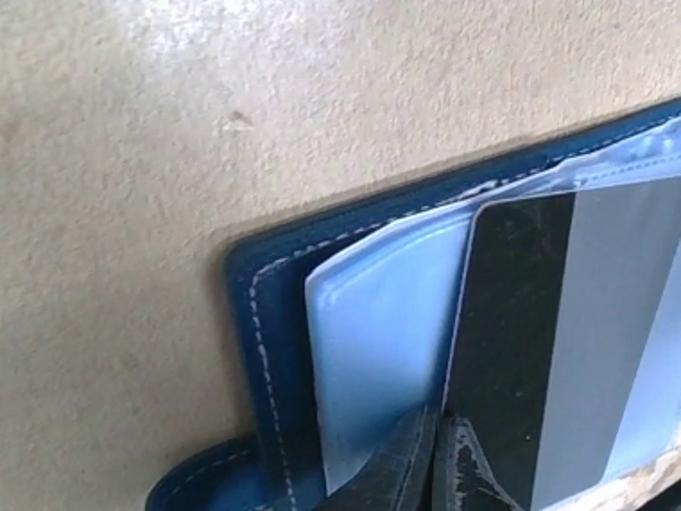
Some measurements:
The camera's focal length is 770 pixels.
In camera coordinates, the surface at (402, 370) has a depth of 136 mm.
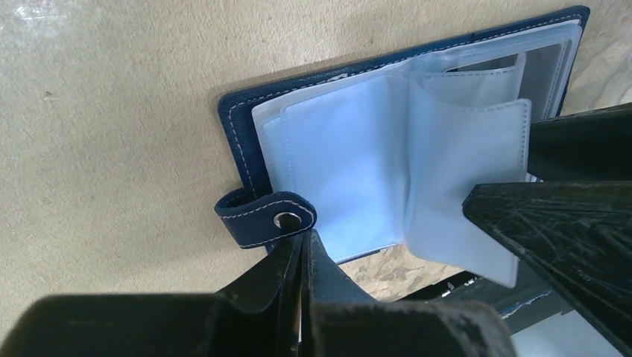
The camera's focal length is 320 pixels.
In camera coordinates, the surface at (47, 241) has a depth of 119 mm.
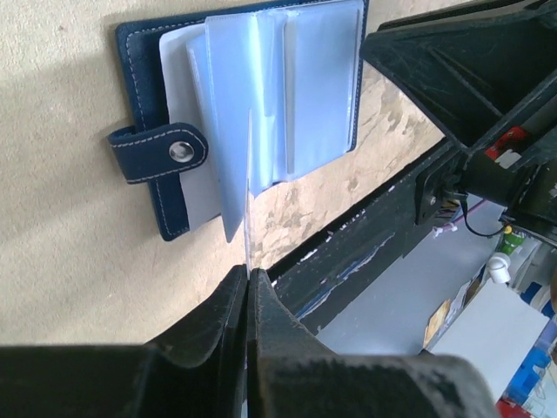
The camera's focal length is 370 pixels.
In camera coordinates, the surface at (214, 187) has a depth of 191 mm.
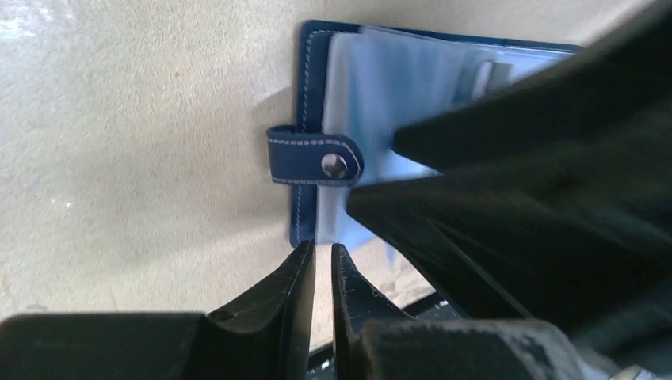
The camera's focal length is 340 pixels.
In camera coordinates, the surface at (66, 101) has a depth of 110 mm.
